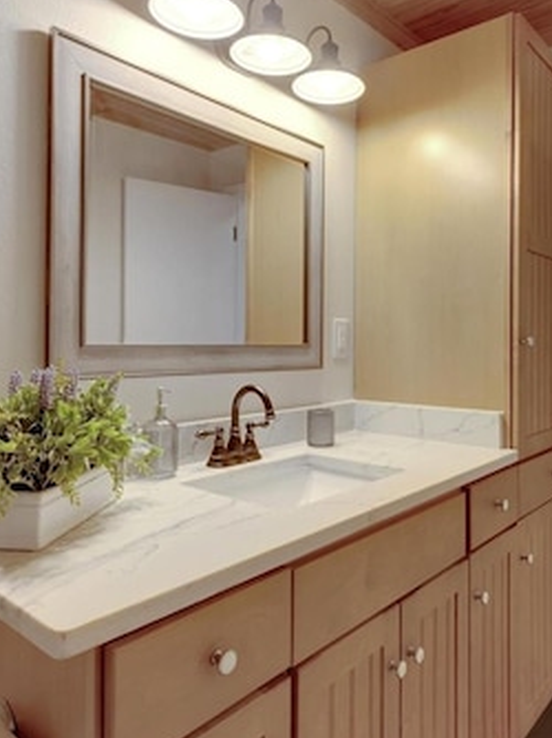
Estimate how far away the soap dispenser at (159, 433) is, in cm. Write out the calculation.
Endpoints: (157, 389), (168, 478)
Real size ≈ 20.3 cm
Size in pixels = √((168 - 157)² + (478 - 389)²) = 90 px
Focal length ≈ 560 px
Depth = focal length × real size / size in pixels = 560 × 20.3 / 90 = 126.3 cm
